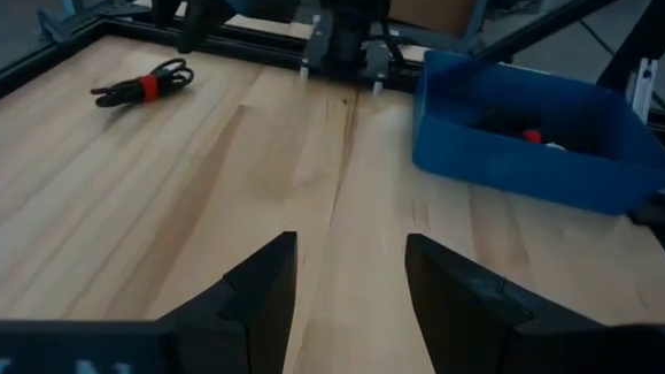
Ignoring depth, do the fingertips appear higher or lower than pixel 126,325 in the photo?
higher

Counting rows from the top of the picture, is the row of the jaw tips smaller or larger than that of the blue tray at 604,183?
larger

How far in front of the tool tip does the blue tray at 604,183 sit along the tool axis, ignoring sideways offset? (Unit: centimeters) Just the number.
25.5

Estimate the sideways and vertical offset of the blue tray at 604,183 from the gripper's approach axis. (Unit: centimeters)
27.3 right; 6.7 down

